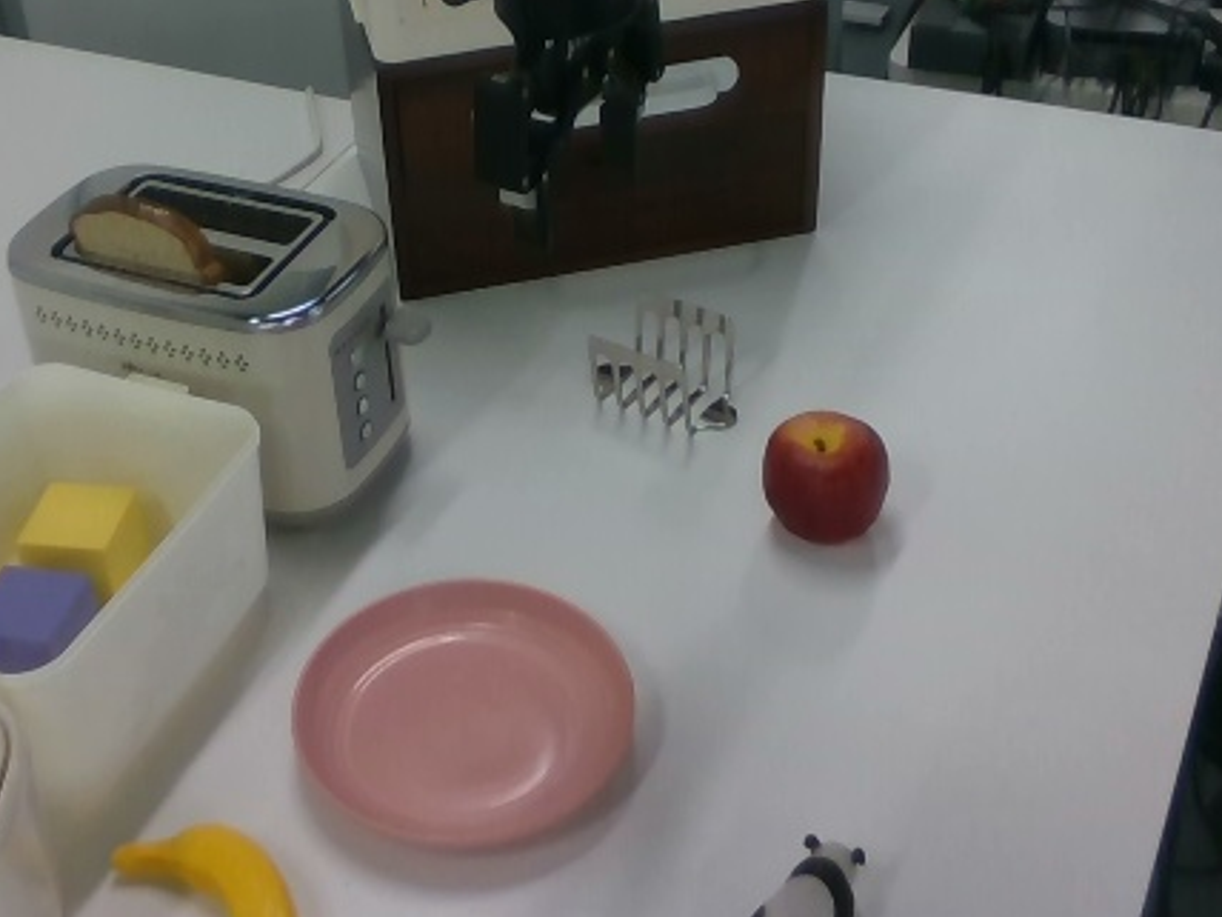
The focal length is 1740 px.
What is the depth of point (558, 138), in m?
0.886
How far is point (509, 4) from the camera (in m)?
0.867
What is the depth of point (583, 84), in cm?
88.7
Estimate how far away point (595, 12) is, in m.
0.856
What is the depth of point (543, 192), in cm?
89.8
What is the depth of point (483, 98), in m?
0.863
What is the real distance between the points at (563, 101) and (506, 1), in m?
0.059
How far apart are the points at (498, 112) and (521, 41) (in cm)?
4.0
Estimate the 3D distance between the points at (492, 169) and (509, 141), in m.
0.023
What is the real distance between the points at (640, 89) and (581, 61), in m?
0.077
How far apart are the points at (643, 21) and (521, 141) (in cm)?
12.2
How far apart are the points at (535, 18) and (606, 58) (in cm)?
6.1
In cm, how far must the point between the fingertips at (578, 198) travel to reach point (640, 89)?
6.9
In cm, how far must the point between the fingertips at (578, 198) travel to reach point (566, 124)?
7.5
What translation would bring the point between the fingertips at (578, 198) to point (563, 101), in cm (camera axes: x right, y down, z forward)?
-1.3, -4.8, -6.7
